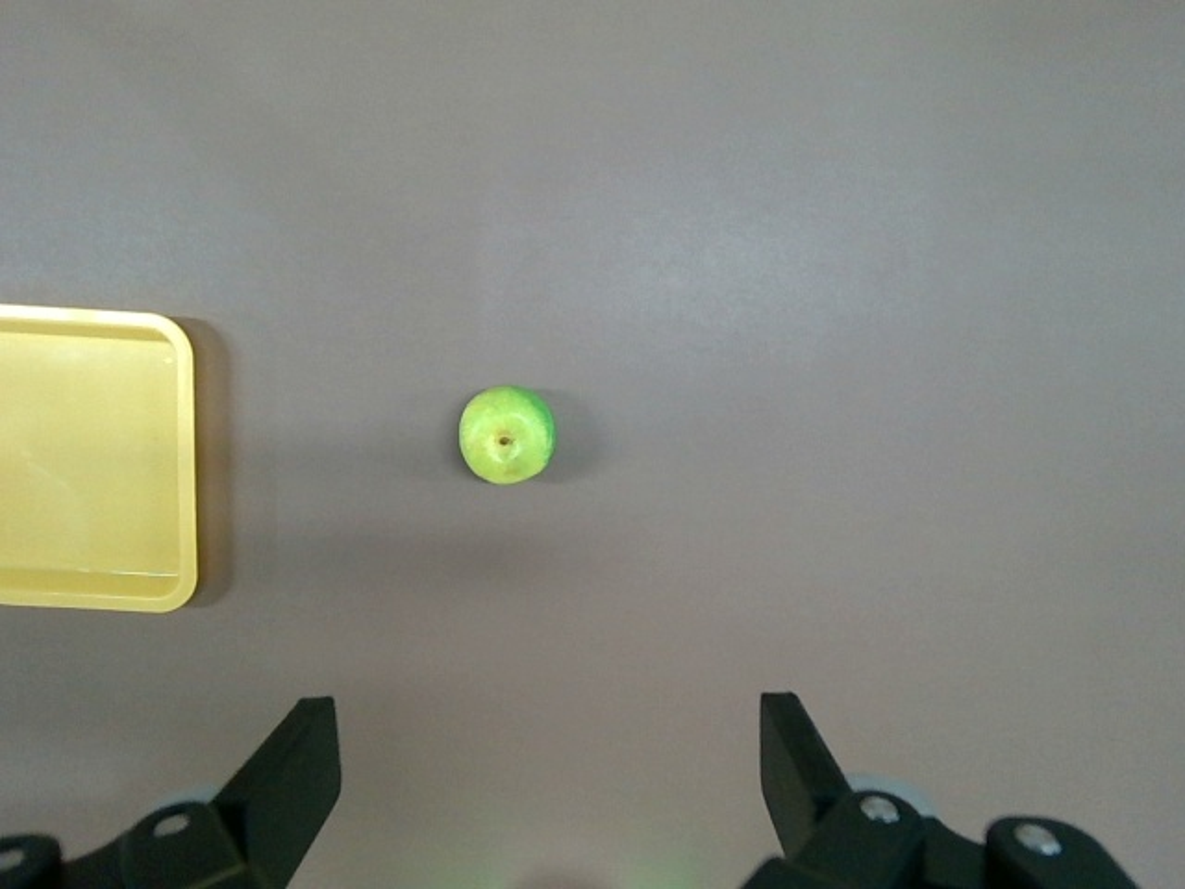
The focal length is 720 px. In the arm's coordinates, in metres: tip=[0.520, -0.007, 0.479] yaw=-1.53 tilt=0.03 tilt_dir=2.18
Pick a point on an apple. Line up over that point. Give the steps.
Apple: at (506, 436)
Going straight down, the gripper lands at: (591, 444)
Offset right in the picture ~ -0.066 m
Offset up in the picture ~ 0.016 m
Picture right, in the arm's axes = (cos(yaw), sin(yaw)) = (cos(-1.53), sin(-1.53)) = (0.041, -0.999)
Picture up, in the arm's axes = (-sin(yaw), cos(yaw)) = (0.999, 0.041)
Move = offset right * picture right + offset up * picture up = -0.066 * (0.041, -0.999) + 0.016 * (0.999, 0.041) = (0.013, 0.067) m
Target = tip + move = (0.520, -0.007) + (0.013, 0.067) = (0.533, 0.060) m
Distance to move = sqrt(0.013**2 + 0.067**2) = 0.068 m
Already lined up (within 0.02 m)? 0.068 >= 0.02, so no
